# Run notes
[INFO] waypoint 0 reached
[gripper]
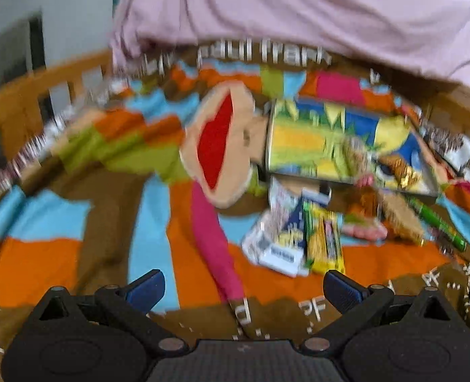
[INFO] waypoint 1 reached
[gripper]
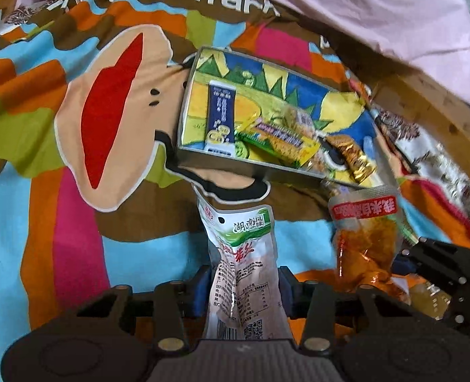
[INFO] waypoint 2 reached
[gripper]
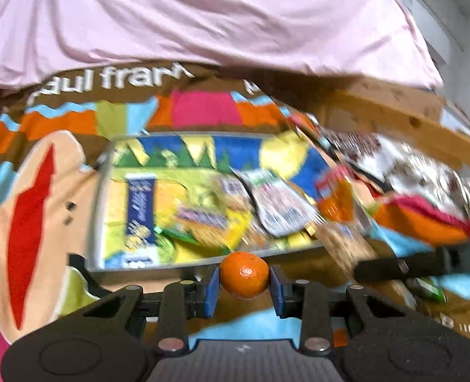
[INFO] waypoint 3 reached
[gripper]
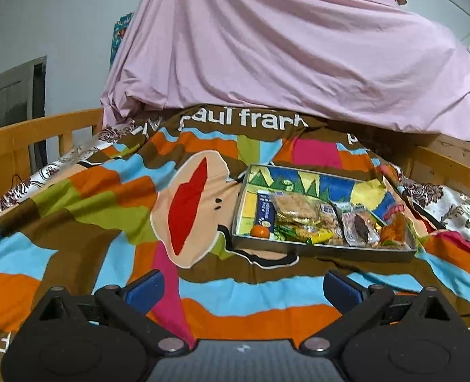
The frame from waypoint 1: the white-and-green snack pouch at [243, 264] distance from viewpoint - 14.3 cm.
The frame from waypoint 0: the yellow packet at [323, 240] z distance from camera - 28.7 cm.
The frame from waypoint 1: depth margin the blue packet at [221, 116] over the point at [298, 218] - 6.5 cm.
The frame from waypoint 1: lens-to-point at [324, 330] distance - 6.1 cm.
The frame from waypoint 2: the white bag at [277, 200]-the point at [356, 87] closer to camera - The white bag at [277, 200].
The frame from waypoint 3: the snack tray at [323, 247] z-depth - 37.9 cm.
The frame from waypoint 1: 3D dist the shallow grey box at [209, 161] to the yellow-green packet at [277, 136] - 10.3 cm.
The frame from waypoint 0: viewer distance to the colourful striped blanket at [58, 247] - 19.0 cm.
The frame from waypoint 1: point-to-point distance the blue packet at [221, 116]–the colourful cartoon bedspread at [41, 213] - 25.8 cm.
